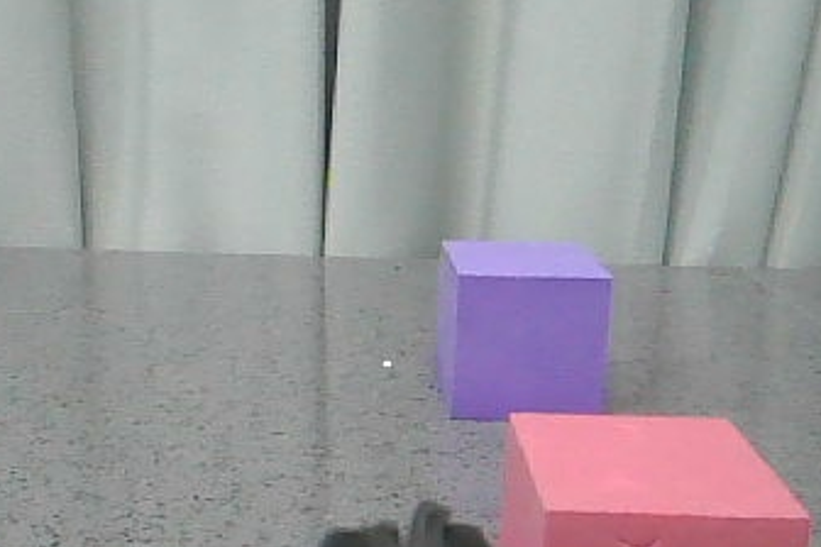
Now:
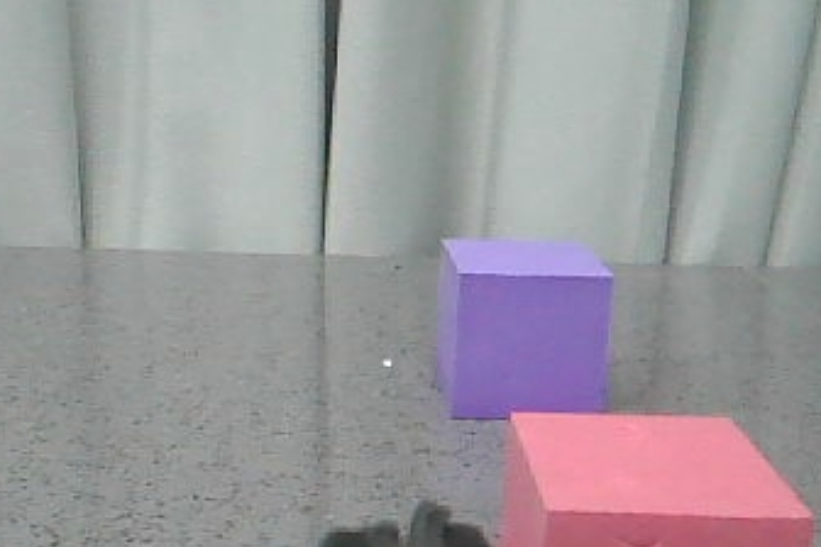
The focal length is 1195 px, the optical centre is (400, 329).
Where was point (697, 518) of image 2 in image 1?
[695, 519]
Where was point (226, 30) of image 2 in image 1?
[226, 32]
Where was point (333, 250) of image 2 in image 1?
[333, 252]
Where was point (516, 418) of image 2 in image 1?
[515, 419]
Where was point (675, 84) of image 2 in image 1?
[674, 86]
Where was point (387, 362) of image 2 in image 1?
[386, 363]
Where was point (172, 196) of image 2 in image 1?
[172, 198]
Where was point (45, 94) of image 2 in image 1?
[45, 95]
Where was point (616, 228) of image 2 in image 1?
[616, 229]
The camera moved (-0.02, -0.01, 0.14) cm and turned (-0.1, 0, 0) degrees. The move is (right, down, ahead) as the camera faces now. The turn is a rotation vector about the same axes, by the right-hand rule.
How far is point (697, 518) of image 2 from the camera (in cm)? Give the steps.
In image 1: (695, 519)
Lens distortion: small
With the camera's turn undone = (695, 519) rotated by (0.1, 0, 0) degrees = (695, 517)
Shift in x = 695 - 697 = -2 px, too small to triangulate
Depth by eye: about 26.1 cm
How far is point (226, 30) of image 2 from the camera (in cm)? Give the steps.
In image 1: (226, 32)
Lens distortion: small
With the camera's turn undone = (226, 32) rotated by (0.1, 0, 0) degrees = (226, 30)
Shift in x = 226 - 226 = 0 px, too small to triangulate
Depth by eye: about 69.6 cm
